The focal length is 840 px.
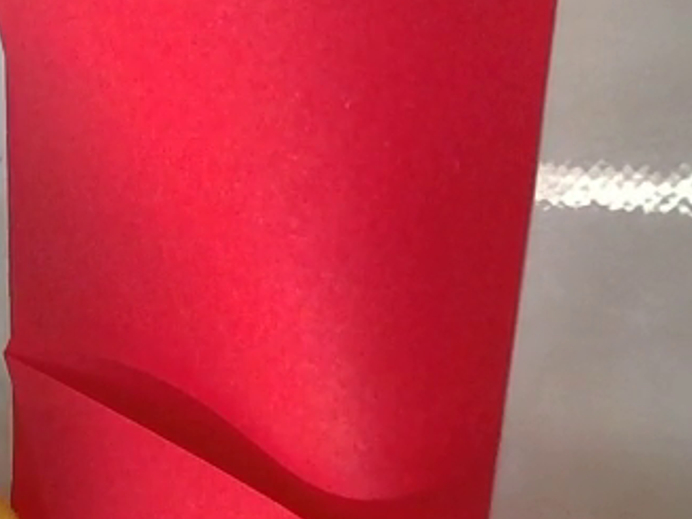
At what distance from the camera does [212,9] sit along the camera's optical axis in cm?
11.3

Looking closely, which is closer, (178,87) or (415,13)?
(415,13)

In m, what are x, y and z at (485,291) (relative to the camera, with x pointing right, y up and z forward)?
(0.016, -0.004, 0.096)

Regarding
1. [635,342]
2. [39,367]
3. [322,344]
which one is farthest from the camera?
[39,367]

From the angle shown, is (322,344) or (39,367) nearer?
(322,344)

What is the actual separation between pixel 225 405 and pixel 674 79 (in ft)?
0.24

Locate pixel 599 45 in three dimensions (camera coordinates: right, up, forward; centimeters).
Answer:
(2.6, 2.2, 8.6)

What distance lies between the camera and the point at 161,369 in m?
0.13

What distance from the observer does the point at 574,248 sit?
0.09 m

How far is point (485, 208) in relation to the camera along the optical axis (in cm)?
9.5

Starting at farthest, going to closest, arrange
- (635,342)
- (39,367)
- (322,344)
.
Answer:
(39,367) > (322,344) > (635,342)

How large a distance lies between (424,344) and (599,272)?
2.3 centimetres

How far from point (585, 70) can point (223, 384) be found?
6.6cm

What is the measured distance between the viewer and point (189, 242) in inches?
4.71

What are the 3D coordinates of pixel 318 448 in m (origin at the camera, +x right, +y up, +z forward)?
(-0.004, -0.025, 0.111)

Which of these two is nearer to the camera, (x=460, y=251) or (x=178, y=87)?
(x=460, y=251)

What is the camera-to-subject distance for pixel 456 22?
9.4cm

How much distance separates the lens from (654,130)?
84 mm

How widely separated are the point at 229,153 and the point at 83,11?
0.117 feet

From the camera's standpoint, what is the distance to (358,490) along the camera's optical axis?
108mm

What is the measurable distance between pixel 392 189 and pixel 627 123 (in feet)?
0.09

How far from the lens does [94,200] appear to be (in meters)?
0.13
